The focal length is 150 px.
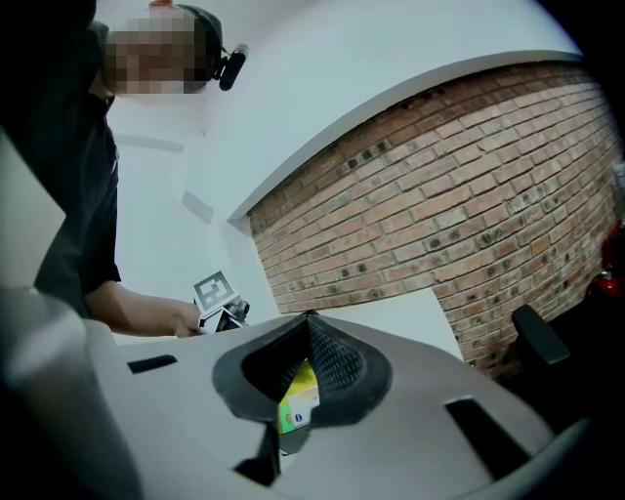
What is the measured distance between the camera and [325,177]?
2.071 ft

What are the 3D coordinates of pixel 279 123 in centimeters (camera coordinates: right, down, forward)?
(-14.2, -55.8, 54.9)

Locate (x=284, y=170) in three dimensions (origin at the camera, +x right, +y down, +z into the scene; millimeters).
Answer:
(-120, -344, 621)

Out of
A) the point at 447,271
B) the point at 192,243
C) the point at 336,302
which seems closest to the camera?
the point at 447,271

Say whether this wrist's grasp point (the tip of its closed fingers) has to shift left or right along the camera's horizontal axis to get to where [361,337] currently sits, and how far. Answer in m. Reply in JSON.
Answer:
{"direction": "right", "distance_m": 0.037}

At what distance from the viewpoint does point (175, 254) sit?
2.186 feet

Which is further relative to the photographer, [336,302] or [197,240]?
[197,240]

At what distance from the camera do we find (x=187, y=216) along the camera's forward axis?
2.545 feet

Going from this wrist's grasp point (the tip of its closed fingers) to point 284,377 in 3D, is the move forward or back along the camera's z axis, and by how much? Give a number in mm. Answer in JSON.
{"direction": "back", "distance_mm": 30}

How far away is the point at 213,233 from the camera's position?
83.2cm

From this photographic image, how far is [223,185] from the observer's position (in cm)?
80.5

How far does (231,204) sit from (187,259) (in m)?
0.42

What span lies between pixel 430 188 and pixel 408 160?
0.435ft

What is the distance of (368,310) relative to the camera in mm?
519

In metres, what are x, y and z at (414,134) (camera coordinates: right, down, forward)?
(0.396, -0.429, 0.413)

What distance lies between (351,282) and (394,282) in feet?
0.59

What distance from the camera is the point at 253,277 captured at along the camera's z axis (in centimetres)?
85.6

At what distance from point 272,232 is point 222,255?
332mm

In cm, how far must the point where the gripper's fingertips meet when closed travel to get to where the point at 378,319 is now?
43.1

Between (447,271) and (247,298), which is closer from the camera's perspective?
(447,271)

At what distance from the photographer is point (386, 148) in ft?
1.58

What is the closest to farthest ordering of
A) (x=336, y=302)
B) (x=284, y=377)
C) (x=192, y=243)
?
(x=284, y=377)
(x=336, y=302)
(x=192, y=243)

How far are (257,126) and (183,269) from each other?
0.88 metres

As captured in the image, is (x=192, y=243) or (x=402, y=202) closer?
(x=402, y=202)

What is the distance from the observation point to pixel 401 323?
34.6 cm

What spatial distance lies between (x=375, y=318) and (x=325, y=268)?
31.4 cm

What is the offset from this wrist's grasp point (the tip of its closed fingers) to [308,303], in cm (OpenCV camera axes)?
(-0.9, 25.2, 64.8)
